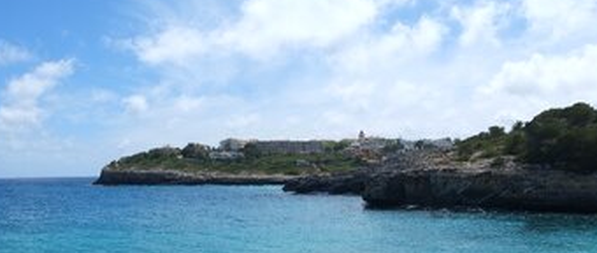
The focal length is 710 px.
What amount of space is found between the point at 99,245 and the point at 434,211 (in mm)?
37915

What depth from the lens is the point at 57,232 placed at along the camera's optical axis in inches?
2158

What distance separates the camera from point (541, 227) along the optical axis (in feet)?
172

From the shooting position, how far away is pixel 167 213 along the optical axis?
7497 centimetres

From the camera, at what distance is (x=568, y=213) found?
65965 millimetres

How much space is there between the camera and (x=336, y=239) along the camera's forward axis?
1865 inches

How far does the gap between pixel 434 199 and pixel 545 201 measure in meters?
13.8

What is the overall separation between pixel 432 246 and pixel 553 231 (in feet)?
40.5

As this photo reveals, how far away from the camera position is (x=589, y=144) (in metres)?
72.9

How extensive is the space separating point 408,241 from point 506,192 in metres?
30.3

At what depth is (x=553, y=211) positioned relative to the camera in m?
68.1

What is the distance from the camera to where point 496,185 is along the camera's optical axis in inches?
2904

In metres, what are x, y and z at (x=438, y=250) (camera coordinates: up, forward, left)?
(-7.01, 40.21, -7.88)

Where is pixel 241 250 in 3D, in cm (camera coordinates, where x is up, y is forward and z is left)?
(-716, 4098, 330)

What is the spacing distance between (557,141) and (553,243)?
118ft

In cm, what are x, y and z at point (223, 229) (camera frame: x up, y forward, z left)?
(-797, 5501, 578)

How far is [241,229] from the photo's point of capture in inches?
2162

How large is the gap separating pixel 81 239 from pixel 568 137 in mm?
50611
